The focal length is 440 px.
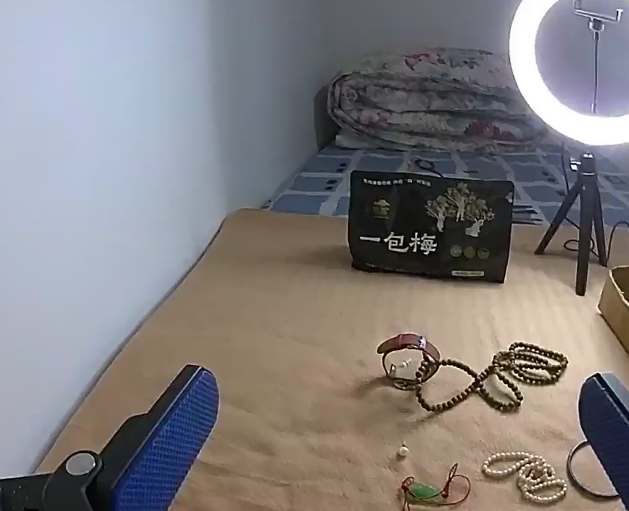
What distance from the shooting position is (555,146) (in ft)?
4.49

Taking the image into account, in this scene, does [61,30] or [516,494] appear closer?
[516,494]

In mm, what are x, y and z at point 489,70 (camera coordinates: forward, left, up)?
(1160, -508, 563)

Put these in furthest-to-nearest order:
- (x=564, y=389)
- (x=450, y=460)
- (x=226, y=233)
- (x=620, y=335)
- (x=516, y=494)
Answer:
(x=226, y=233) → (x=620, y=335) → (x=564, y=389) → (x=450, y=460) → (x=516, y=494)

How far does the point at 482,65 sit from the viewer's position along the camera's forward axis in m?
1.17

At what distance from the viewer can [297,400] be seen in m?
0.43

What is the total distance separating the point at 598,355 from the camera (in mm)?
426

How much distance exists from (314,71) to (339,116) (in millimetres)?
163

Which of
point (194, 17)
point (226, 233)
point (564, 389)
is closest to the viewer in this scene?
point (564, 389)

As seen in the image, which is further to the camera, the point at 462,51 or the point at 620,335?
the point at 462,51

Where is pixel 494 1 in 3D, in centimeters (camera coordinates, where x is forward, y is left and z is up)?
(139.1, -65.6, 99.8)

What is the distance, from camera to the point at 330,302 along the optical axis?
0.58 m

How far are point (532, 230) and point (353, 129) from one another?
2.452ft

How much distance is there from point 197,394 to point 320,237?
66.0cm

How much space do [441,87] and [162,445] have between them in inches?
52.20

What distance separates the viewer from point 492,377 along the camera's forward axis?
1.398 feet

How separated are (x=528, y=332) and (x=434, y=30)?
1428 mm

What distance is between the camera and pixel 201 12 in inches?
24.77

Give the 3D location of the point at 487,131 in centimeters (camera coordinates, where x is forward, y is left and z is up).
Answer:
(125.9, -53.3, 39.3)

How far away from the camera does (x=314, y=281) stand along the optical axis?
0.64 metres

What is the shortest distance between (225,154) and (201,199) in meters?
0.12

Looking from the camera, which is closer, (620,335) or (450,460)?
(450,460)

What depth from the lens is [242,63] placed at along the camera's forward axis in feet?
2.66
